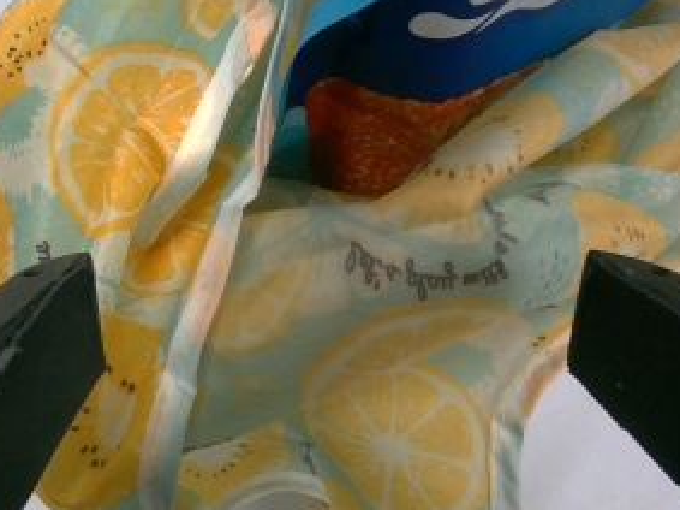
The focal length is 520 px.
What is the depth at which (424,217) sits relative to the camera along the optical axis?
11.3 cm

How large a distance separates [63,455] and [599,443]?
0.697ft

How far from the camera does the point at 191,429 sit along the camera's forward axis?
111 millimetres

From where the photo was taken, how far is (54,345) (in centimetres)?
6.9

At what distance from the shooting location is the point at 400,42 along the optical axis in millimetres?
100

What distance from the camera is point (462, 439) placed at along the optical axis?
118 mm

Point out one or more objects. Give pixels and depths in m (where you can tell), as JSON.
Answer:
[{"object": "fabric", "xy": [352, 350]}, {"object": "orange-red packet", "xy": [376, 133], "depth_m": 0.128}]

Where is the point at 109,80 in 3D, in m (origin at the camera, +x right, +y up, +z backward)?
(-0.052, 0.040, -0.112)

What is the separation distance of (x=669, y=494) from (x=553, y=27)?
0.677ft

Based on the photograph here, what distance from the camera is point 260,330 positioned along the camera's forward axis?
112mm

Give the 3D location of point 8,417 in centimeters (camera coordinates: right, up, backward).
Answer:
(-4.0, -2.0, -6.0)

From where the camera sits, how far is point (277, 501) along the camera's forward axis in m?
0.178

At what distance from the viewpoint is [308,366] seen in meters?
0.116

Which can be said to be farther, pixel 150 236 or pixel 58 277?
pixel 150 236

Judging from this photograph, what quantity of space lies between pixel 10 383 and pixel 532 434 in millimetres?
205

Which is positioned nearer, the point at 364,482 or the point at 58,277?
the point at 58,277

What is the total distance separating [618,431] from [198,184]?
211 millimetres

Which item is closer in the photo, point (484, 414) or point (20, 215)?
point (20, 215)
